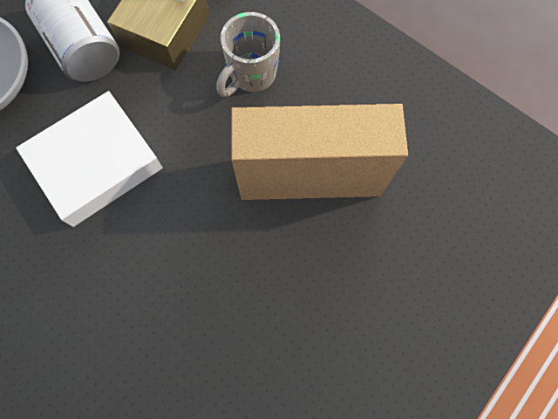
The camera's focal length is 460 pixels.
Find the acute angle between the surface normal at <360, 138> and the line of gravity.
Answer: 0 degrees
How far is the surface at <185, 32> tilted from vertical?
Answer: 0 degrees
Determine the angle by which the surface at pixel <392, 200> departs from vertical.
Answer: 90 degrees
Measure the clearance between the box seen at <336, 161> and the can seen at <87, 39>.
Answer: 21 cm
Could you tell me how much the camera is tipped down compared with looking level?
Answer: 74 degrees
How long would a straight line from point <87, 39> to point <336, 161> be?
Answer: 33 cm
